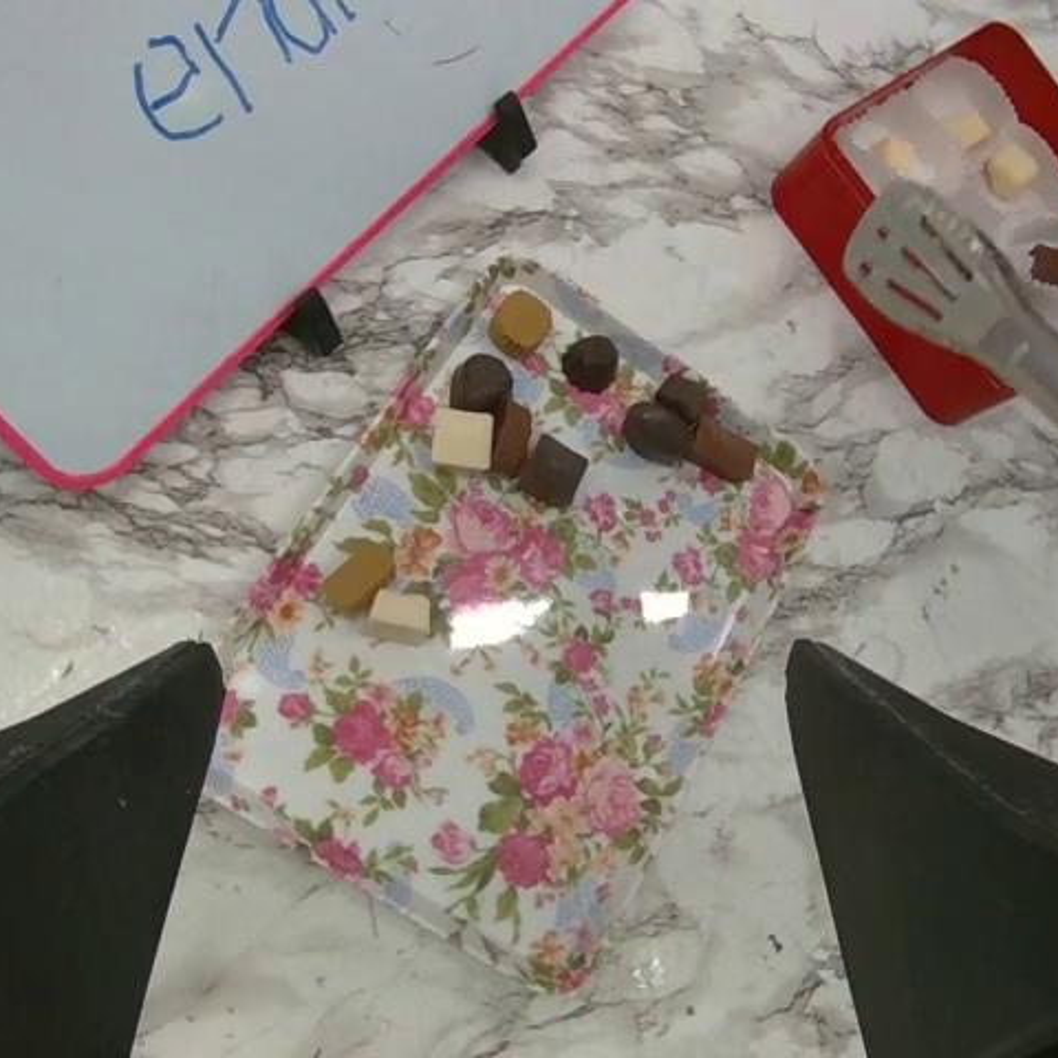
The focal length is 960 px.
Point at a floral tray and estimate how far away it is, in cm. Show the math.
Pixel: (463, 761)
Opposite edges: (359, 887), (670, 357)
Apparent span = √((670 - 359)² + (887 - 357)²) = 615 px
True span ≈ 29.6 cm
Depth = focal length · true span / apparent span = 960 · 29.6 / 615 = 46.2 cm
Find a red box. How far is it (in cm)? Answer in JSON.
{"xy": [821, 192], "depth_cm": 52.6}
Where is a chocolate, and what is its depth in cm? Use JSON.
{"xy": [554, 463], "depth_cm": 45.0}
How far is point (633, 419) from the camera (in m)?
0.47
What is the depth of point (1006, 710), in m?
0.53
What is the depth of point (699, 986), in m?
0.44
